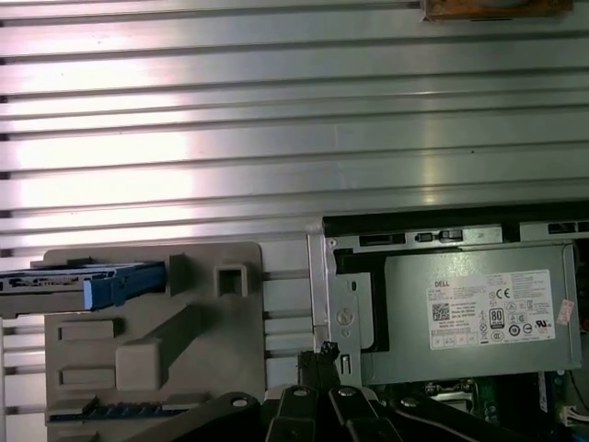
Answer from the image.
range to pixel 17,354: 36.6 centimetres
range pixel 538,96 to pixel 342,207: 24.3 centimetres
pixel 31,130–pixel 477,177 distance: 46.8 centimetres
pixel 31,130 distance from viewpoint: 37.4 centimetres
